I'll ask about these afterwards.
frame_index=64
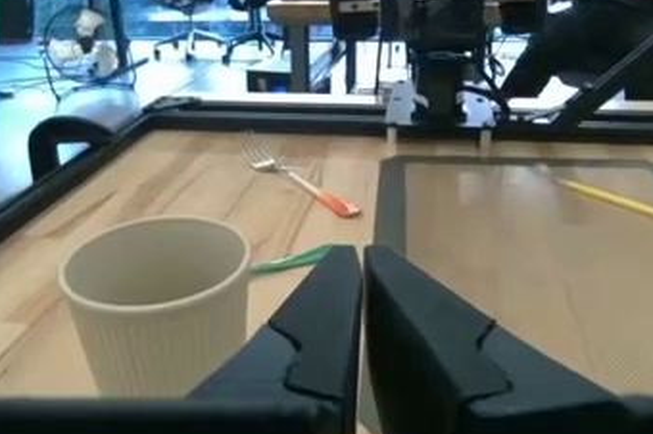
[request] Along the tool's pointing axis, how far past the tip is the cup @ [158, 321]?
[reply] 4.5 inches
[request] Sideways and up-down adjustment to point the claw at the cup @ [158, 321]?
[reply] left by 2.7 inches / down by 3.4 inches
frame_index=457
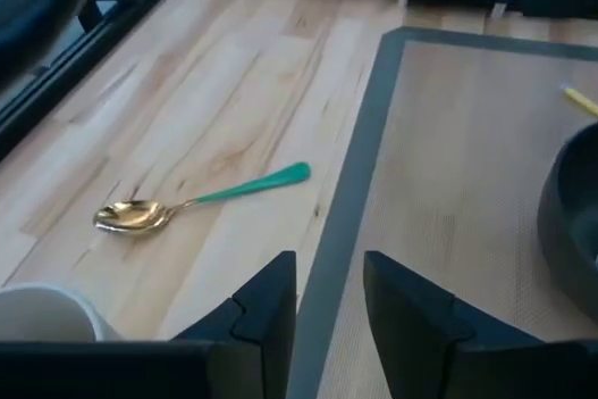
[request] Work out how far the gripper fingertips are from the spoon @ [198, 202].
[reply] 8.4 inches
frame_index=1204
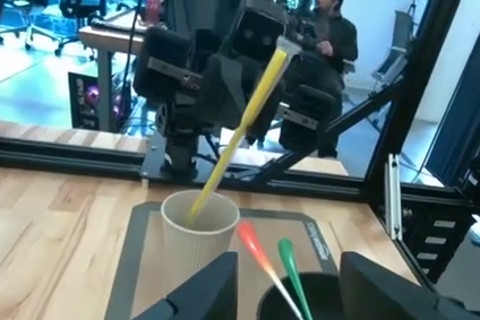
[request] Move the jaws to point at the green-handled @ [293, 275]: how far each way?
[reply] right by 1.0 inches / down by 5.5 inches
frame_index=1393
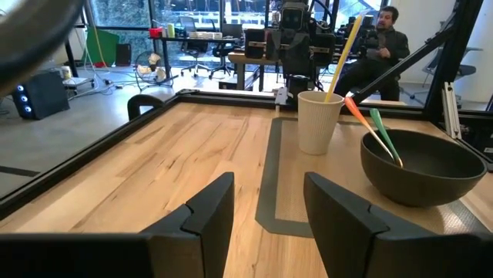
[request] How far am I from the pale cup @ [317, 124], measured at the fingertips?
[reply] 14.4 inches
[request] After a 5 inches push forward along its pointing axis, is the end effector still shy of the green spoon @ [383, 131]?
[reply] yes
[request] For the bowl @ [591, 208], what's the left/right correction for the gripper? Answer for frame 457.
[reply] right by 7.9 inches
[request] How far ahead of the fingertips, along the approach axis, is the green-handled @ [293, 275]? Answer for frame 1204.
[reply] 9.2 inches
